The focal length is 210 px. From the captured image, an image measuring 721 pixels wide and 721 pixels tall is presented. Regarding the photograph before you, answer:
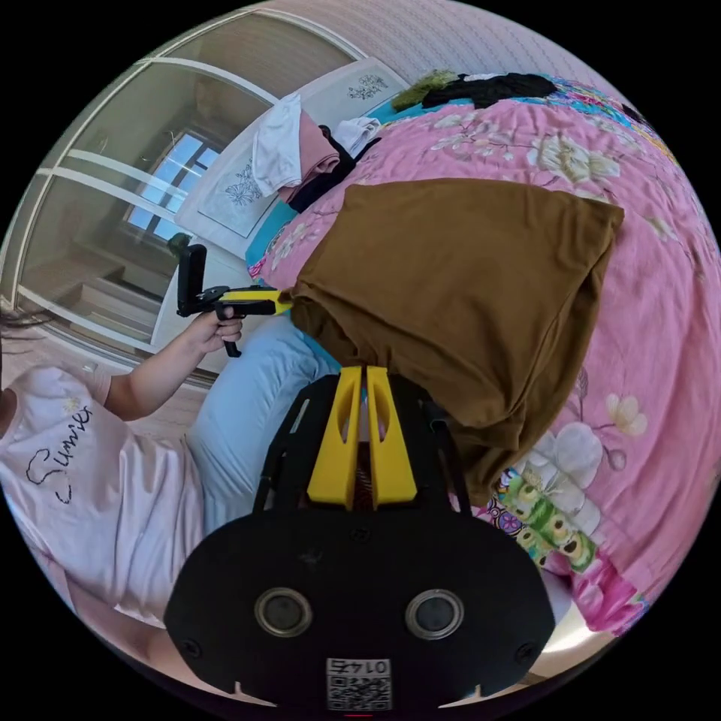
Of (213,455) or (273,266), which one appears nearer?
(213,455)

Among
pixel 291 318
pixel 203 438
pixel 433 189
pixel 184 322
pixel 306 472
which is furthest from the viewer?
pixel 184 322

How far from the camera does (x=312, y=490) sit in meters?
0.059

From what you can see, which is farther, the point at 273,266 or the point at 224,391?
the point at 273,266

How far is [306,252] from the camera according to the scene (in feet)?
1.483

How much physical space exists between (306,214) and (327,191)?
11.4cm

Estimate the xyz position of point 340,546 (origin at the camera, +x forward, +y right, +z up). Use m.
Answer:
(0.040, -0.005, -0.044)

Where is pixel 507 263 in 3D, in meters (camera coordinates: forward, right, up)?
(0.154, 0.138, 0.096)

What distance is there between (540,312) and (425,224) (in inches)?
7.14

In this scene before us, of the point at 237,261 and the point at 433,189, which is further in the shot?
the point at 237,261

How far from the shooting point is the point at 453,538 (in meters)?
0.040

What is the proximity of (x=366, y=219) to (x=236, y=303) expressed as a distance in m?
0.249

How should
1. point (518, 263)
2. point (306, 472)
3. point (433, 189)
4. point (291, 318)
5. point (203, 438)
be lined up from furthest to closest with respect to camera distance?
point (291, 318) > point (203, 438) > point (433, 189) > point (518, 263) > point (306, 472)

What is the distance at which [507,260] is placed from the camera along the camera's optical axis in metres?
0.154

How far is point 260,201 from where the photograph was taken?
89.1 cm

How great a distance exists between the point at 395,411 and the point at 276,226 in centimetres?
105.2

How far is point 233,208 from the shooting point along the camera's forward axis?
0.846 m

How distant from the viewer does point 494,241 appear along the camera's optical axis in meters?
0.166

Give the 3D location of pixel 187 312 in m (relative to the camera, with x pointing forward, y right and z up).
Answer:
(0.265, -0.278, 0.087)

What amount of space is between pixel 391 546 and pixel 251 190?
143.1 cm

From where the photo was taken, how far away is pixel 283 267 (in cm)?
52.6

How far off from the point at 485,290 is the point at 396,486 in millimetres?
179

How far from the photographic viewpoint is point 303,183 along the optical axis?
490mm
